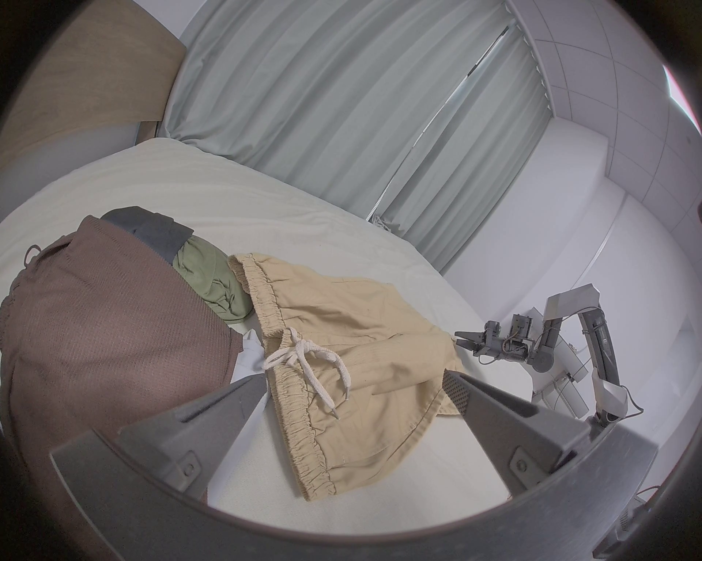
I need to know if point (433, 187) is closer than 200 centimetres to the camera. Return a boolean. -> true
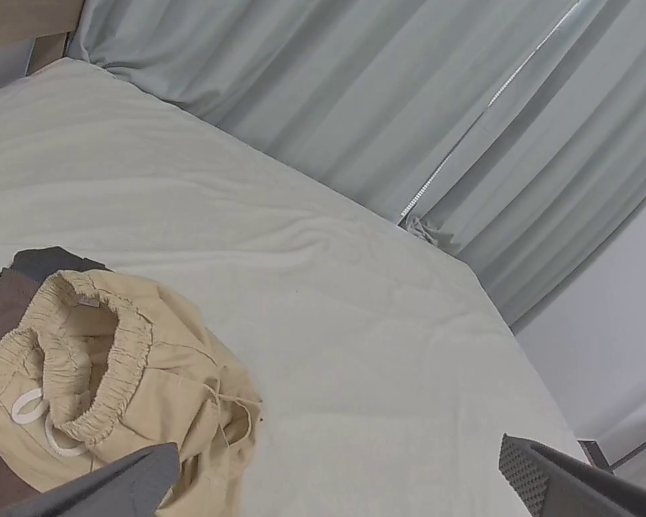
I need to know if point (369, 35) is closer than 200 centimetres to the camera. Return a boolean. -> true
